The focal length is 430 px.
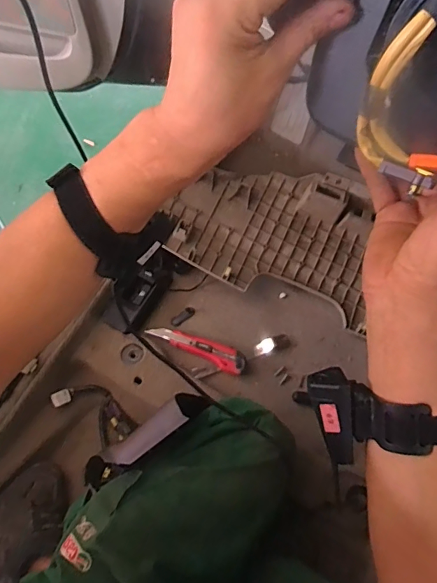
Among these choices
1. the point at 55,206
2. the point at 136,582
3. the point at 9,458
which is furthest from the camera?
the point at 9,458

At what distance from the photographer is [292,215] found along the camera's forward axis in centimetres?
82.6

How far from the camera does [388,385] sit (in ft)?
1.031

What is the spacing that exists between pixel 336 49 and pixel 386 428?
0.257 m

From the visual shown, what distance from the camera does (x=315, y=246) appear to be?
81.0 cm

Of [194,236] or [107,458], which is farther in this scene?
[194,236]

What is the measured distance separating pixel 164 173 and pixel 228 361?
20.69 inches

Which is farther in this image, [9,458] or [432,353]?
[9,458]

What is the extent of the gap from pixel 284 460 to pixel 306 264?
370mm

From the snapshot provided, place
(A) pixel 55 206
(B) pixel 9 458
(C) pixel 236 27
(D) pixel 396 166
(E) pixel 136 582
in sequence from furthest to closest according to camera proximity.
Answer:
(B) pixel 9 458
(E) pixel 136 582
(A) pixel 55 206
(D) pixel 396 166
(C) pixel 236 27

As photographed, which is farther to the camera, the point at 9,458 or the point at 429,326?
the point at 9,458

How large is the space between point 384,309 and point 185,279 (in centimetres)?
55.4

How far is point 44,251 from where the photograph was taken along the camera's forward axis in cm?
28.5

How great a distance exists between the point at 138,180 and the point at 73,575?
17.87 inches

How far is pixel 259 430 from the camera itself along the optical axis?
0.580m

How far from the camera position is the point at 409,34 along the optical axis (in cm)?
21.2

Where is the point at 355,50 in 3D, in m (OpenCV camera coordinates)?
(0.084, -0.148, 0.264)

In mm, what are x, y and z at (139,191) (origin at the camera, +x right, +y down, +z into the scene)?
(-52, -65, 280)

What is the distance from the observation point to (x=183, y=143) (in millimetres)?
272

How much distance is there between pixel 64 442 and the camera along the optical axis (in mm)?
748

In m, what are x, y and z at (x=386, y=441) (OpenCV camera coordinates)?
(0.121, 0.107, 0.309)

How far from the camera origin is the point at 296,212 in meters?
0.827

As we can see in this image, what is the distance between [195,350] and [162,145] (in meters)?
0.535
